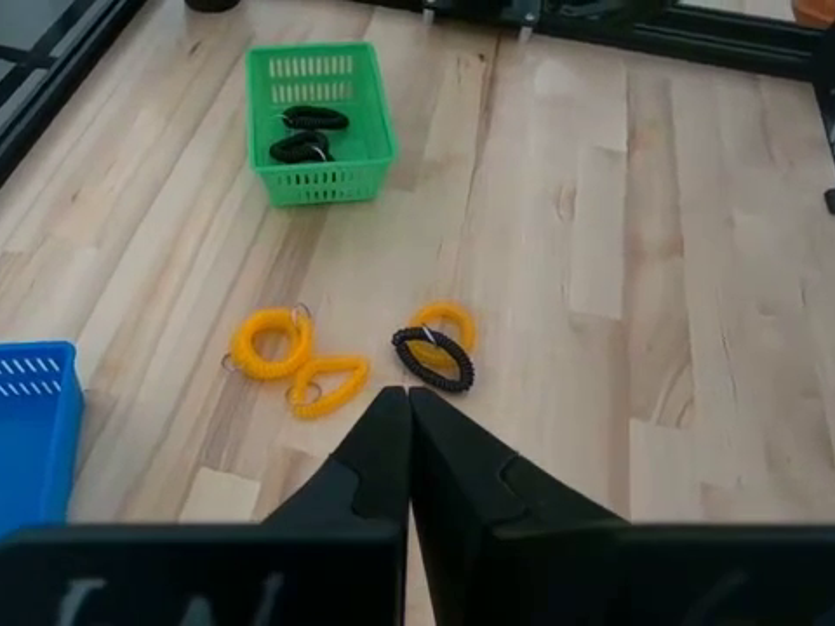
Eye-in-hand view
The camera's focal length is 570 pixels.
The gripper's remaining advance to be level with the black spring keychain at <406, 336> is 27.5 cm.
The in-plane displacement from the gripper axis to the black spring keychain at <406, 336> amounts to 2.3 cm right and 9.3 cm down.
